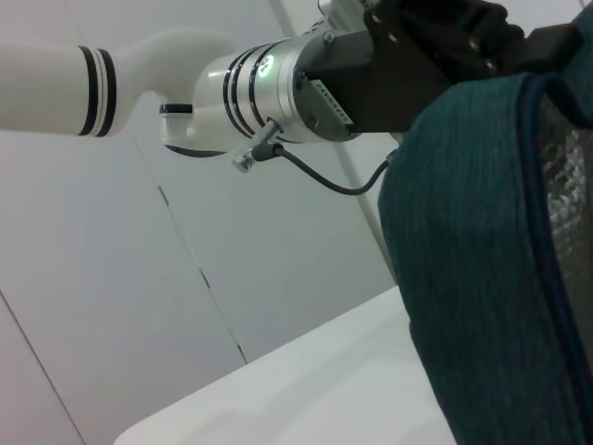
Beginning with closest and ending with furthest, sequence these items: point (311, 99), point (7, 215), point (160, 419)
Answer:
point (311, 99), point (160, 419), point (7, 215)

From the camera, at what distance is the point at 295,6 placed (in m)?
1.301

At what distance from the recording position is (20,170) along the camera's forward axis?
1.366 metres

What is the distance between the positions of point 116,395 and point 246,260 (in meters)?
0.362

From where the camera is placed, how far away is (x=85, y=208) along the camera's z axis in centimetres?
138.0

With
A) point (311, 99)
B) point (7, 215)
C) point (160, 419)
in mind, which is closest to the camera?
point (311, 99)

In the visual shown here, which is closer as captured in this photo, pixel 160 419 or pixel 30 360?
pixel 160 419

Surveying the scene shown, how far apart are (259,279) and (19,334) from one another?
0.465 m

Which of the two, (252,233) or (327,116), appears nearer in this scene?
(327,116)

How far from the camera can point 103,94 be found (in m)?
0.501

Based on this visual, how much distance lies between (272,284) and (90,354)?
37.4cm

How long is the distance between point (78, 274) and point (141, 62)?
0.957 m

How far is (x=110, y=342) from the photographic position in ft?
4.588

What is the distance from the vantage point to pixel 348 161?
4.664 ft

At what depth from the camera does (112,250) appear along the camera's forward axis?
1.389m

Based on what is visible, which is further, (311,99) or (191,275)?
(191,275)

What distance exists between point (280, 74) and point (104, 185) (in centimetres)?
102.1

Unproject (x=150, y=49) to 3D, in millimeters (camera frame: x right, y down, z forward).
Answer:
(-102, -121, 507)

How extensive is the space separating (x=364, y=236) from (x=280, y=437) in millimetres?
902

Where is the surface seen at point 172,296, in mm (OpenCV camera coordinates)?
(-242, 144, 1405)

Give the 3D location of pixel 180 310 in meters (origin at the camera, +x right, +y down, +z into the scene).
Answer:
(-0.226, 0.172, 1.408)

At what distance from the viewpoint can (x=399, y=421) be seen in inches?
19.49

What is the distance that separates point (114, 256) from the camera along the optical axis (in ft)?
4.561
